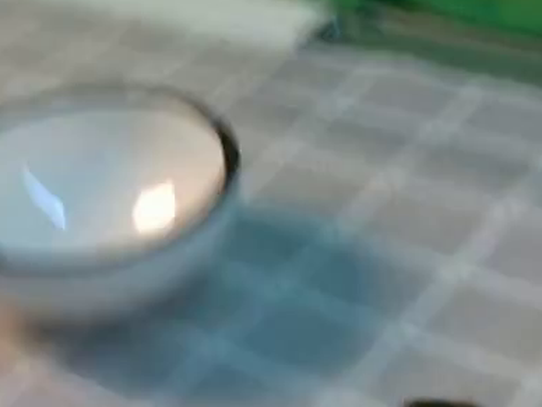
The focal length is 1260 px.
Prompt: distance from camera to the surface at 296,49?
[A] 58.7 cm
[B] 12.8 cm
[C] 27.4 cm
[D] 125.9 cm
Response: A

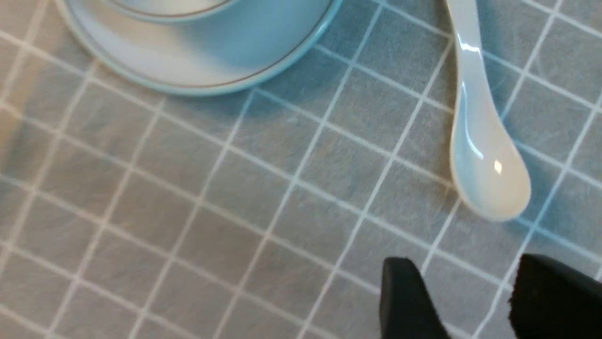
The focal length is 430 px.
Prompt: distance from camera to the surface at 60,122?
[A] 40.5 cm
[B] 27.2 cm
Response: B

